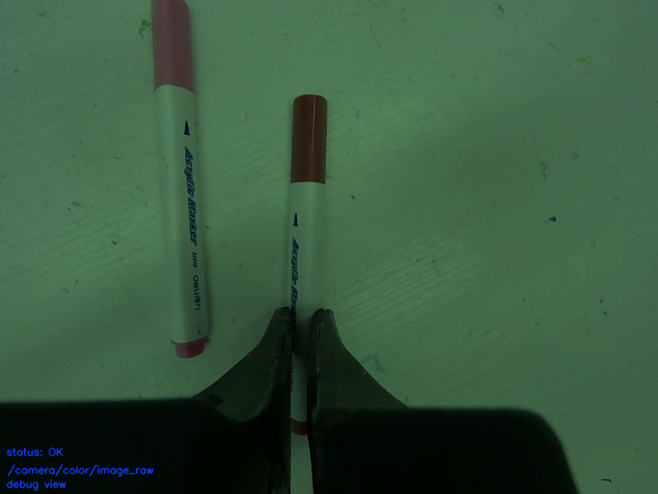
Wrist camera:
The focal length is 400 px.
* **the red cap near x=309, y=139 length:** 3.0 cm
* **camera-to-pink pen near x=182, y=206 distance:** 13.6 cm
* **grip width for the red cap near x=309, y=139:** 1.2 cm
